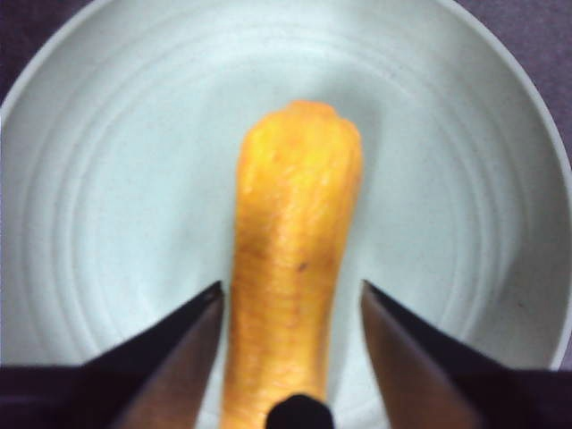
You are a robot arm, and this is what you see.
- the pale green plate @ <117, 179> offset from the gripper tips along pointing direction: 3.4 centimetres
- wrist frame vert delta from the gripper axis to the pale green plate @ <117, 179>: up 2.9 centimetres
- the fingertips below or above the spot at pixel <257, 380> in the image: above
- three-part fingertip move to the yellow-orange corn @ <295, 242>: right 0.1 centimetres, up 2.1 centimetres, back 0.6 centimetres
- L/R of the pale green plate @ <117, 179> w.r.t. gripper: left
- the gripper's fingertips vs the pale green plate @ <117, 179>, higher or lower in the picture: lower
